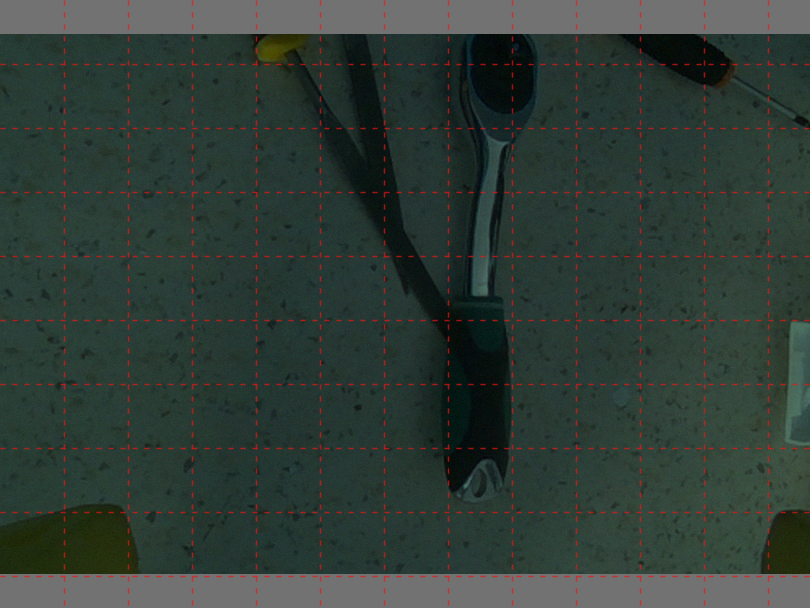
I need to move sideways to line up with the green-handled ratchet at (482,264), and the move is 0.4 inches to the right.
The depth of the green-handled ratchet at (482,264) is 8.1 inches.
